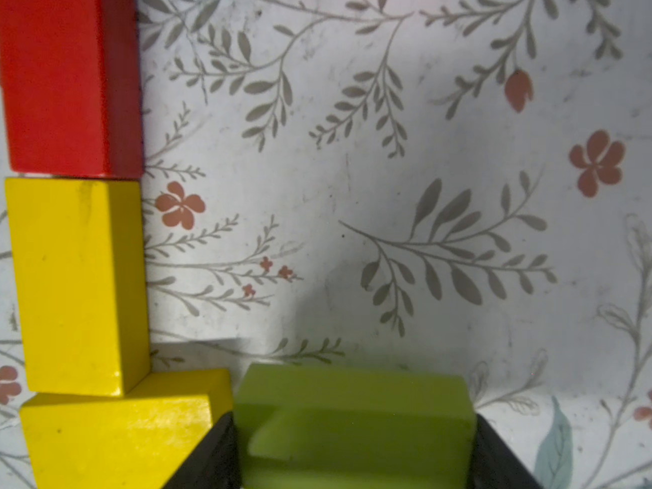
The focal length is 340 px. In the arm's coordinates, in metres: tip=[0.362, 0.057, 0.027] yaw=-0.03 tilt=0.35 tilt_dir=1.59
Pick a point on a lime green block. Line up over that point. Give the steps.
Lime green block: at (345, 433)
Spot straight below the gripper: (357, 433)
Gap right in the image ≈ -0.002 m
Gap up in the image ≈ 0.009 m
Image right, in the arm's axes = (cos(yaw), sin(yaw)) = (cos(-0.03), sin(-0.03)) = (1.000, -0.030)
Image up, in the arm's axes = (-sin(yaw), cos(yaw)) = (0.030, 1.000)
Move = gap right · image right + gap up · image up = -0.002 · (1.000, -0.030) + 0.009 · (0.030, 1.000) = (-0.002, 0.009) m
New position = tip + move = (0.362, 0.057) + (-0.002, 0.009) = (0.360, 0.066) m
Length of the move = √((-0.002)² + 0.009²) = 0.009 m
Lined up to begin with (within 0.02 m)? 0.009 < 0.02, so yes
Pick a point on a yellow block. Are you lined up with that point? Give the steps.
Yellow block: at (74, 220)
Spot straight below the gripper: (357, 433)
Gap right in the image ≈ -0.080 m
Gap up in the image ≈ 0.056 m
Image right, in the arm's axes = (cos(yaw), sin(yaw)) = (cos(-0.03), sin(-0.03)) = (1.000, -0.030)
Image up, in the arm's axes = (-sin(yaw), cos(yaw)) = (0.030, 1.000)
Move = gap right · image right + gap up · image up = -0.080 · (1.000, -0.030) + 0.056 · (0.030, 1.000) = (-0.078, 0.058) m
New position = tip + move = (0.362, 0.057) + (-0.078, 0.058) = (0.284, 0.115) m
Length of the move = √((-0.078)² + 0.058²) = 0.097 m
Lined up (within 0.02 m)? 0.097 ≥ 0.02, so no
